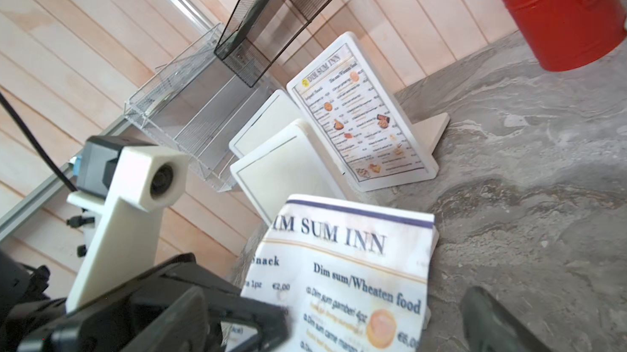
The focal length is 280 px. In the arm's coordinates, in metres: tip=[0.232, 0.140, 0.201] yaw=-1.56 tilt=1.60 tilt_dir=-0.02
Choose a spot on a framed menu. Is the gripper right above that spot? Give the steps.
Framed menu: pixel (361, 120)
Going straight down, the gripper lands: below the picture
Gap right in the picture ≈ -0.019 m
Gap up in the picture ≈ 0.323 m
Picture right, in the arm's axes = (cos(yaw), sin(yaw)) = (cos(-1.56), sin(-1.56)) = (0.011, -1.000)
Picture up, in the arm's axes = (-sin(yaw), cos(yaw)) = (1.000, 0.011)
Move = gap right * picture right + gap up * picture up = -0.019 * (0.011, -1.000) + 0.323 * (1.000, 0.011) = (0.323, 0.023) m
Target = tip + move = (0.232, 0.140) + (0.323, 0.023) = (0.555, 0.163) m
Length of the move = sqrt(0.323^2 + 0.023^2) = 0.324 m
Lined up (within 0.02 m)? 0.324 >= 0.02, so no
